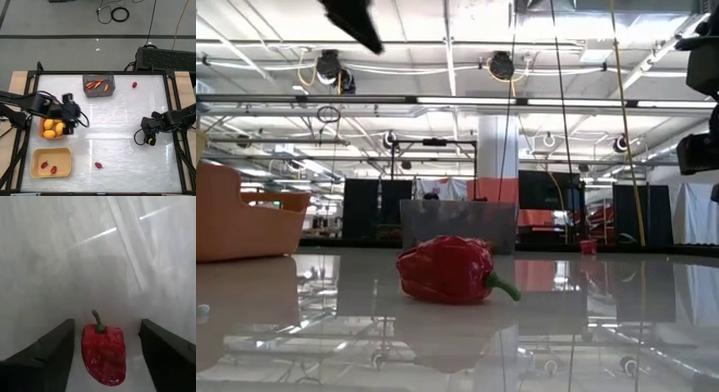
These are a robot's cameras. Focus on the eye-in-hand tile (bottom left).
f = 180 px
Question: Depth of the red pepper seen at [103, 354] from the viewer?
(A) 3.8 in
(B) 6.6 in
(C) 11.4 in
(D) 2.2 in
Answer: (A) 3.8 in

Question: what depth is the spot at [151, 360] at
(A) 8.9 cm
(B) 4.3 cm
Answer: (A) 8.9 cm

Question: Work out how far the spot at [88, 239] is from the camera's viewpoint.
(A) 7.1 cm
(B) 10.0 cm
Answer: (B) 10.0 cm

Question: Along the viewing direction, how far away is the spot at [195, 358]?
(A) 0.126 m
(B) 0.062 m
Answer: (B) 0.062 m

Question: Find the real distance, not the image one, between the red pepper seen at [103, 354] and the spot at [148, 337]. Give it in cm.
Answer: 2.6 cm

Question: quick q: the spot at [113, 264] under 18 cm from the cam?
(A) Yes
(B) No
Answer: (A) Yes

